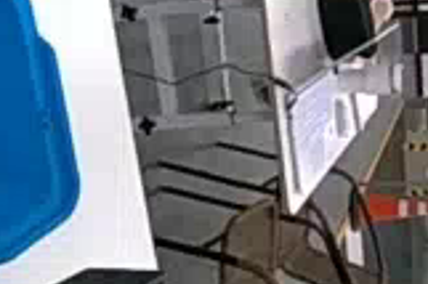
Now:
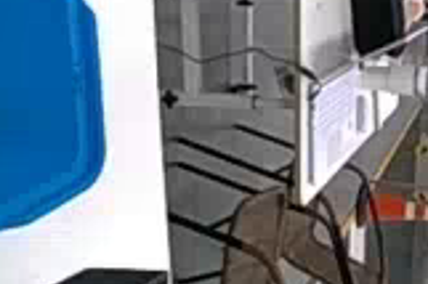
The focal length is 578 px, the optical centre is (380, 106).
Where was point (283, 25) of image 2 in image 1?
[253, 38]
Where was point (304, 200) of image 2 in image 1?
[293, 209]
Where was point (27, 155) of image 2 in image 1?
[2, 194]
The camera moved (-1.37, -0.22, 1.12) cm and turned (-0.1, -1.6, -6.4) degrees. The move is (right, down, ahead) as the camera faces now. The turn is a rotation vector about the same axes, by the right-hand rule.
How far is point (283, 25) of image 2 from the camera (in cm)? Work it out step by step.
Same point in image 1: (253, 38)
Lens distortion: small
Corrected for the turn = (253, 38) rotated by (0.1, 1.6, 6.4) degrees = (278, 25)
Disparity in x = 278 − 283 = -5 px, too small to triangulate
Depth by eye ≈ 299.1 cm
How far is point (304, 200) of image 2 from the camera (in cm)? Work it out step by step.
Same point in image 1: (293, 209)
Lens distortion: small
Corrected for the turn = (293, 209) rotated by (0.1, 1.6, 6.4) degrees = (299, 198)
Disparity in x = 299 − 304 = -5 px, too small to triangulate
Depth by eye ≈ 128.6 cm
